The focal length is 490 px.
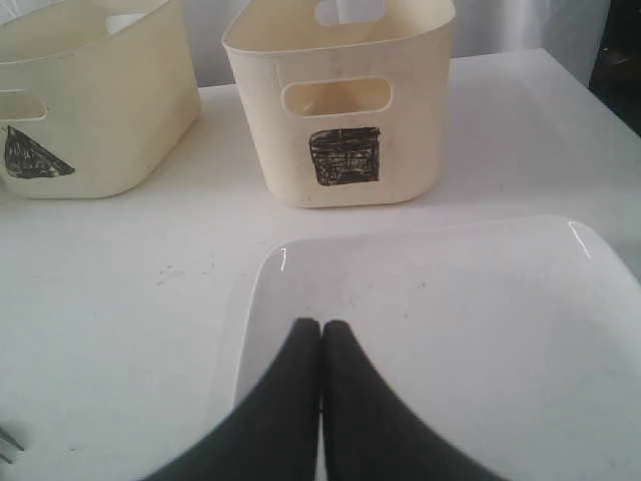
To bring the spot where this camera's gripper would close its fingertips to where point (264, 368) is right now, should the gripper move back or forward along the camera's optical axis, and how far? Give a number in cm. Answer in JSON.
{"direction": "forward", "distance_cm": 19.9}

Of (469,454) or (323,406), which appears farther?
(469,454)

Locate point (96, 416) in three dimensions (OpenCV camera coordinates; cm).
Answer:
(-13.9, 12.3, 31.0)

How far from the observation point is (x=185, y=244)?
44.3cm

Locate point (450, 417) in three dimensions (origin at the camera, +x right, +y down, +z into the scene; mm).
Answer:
(72, 110, 275)

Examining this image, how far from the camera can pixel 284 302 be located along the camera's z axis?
365mm

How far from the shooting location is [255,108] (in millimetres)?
379

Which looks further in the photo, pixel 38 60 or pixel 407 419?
pixel 38 60

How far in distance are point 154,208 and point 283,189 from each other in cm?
14.7

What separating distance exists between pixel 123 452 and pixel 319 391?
248 millimetres

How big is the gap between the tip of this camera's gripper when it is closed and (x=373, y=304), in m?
0.23

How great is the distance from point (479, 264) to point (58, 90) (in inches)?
14.48

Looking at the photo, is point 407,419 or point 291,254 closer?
point 407,419

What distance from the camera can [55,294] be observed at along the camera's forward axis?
41.4 centimetres

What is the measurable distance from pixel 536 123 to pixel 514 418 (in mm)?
352

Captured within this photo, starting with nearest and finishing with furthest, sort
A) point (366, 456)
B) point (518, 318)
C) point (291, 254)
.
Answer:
1. point (366, 456)
2. point (518, 318)
3. point (291, 254)

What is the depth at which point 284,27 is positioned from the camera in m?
0.53

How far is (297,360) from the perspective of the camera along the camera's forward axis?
0.306ft

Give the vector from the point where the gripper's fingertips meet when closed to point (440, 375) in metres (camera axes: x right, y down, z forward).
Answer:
(0.073, 0.062, 0.177)

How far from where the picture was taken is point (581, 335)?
12.05 inches

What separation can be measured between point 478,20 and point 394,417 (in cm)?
78.4

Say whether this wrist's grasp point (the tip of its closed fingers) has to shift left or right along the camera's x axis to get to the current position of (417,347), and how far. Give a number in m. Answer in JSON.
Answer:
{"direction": "right", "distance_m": 0.063}

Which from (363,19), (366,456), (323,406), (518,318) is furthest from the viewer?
(363,19)

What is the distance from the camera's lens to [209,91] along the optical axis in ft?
2.45

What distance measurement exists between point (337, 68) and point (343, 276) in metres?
0.15

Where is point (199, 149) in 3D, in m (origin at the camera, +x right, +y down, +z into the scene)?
(-0.143, -0.083, 0.593)

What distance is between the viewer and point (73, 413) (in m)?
0.32
